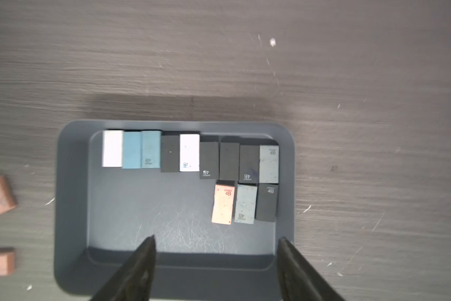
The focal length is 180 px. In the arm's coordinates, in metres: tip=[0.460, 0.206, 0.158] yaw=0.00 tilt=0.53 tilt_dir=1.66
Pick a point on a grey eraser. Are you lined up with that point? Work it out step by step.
Grey eraser: pixel (267, 190)
Going straight down, the gripper lands at: (226, 193)
Gap right in the image: about 0.052 m
Gap up in the image: about 0.004 m
Image right, in the arm's axes = (cos(yaw), sin(yaw)) = (cos(0.00), sin(0.00)) = (1.000, 0.000)
Image up, in the arm's axes = (-sin(yaw), cos(yaw)) = (0.000, 1.000)
Move = gap right * image right + gap up * image up = 0.052 * (1.000, 0.000) + 0.004 * (0.000, 1.000) = (0.052, 0.004) m
Target = tip + move = (0.460, 0.206) + (0.052, 0.004) = (0.512, 0.210) m
Distance to move = sqrt(0.052^2 + 0.004^2) = 0.052 m
Lined up (within 0.02 m)? 0.052 >= 0.02, so no
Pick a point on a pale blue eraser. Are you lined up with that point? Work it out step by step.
Pale blue eraser: pixel (152, 136)
Going straight down, the gripper lands at: (226, 193)
Gap right in the image: about -0.095 m
Gap up in the image: about 0.066 m
Image right, in the arm's axes = (cos(yaw), sin(yaw)) = (cos(0.00), sin(0.00)) = (1.000, 0.000)
Image up, in the arm's axes = (-sin(yaw), cos(yaw)) = (0.000, 1.000)
Move = gap right * image right + gap up * image up = -0.095 * (1.000, 0.000) + 0.066 * (0.000, 1.000) = (-0.095, 0.066) m
Target = tip + move = (0.460, 0.206) + (-0.095, 0.066) = (0.365, 0.272) m
Distance to move = sqrt((-0.095)^2 + 0.066^2) = 0.116 m
Lined up (within 0.02 m)? 0.116 >= 0.02, so no
